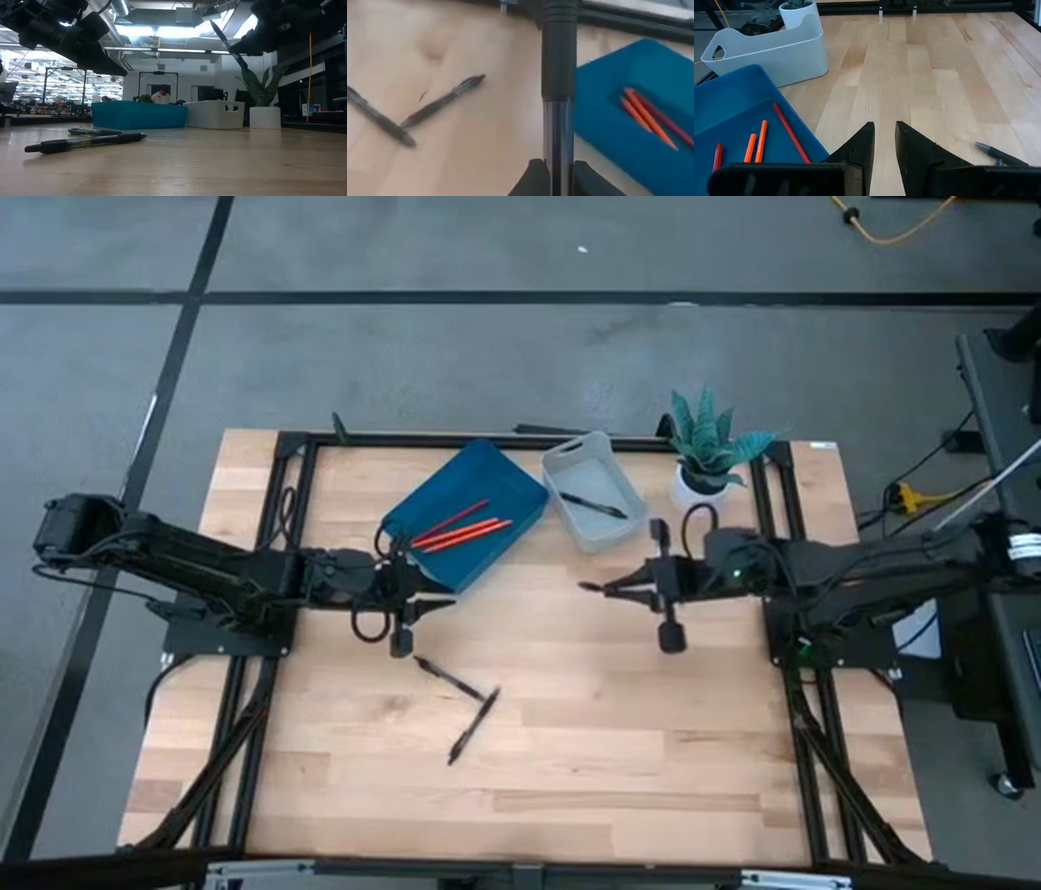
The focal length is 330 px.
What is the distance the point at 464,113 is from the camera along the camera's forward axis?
39.0 cm

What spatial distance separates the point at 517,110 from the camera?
40.9 cm

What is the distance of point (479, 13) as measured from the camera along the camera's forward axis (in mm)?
606

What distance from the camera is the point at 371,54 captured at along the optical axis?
459 millimetres

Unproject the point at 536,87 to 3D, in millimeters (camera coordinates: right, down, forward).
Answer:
(22, -14, 455)

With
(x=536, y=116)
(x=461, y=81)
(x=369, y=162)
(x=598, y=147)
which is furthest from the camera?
(x=461, y=81)

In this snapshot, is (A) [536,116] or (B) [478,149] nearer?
(B) [478,149]

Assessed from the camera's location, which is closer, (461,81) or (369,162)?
(369,162)

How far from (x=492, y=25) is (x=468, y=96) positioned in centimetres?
20.3

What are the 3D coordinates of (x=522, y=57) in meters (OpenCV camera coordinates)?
(0.004, -0.062, 0.512)

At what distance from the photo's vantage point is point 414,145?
0.339 m

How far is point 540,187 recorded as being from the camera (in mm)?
82

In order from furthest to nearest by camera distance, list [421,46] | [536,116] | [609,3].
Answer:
1. [609,3]
2. [421,46]
3. [536,116]

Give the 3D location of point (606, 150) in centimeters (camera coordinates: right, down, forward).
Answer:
(9.7, 5.8, 36.1)

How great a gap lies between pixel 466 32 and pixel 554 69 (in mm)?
470

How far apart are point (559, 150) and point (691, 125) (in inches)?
16.09

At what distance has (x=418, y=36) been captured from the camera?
1.688 feet

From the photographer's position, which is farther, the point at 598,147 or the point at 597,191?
the point at 598,147

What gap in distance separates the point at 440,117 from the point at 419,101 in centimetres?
3.8

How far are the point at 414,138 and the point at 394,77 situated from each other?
11.5cm

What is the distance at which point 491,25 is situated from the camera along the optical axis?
0.578 m

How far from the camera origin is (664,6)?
74.8cm

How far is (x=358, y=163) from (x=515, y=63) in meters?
0.261
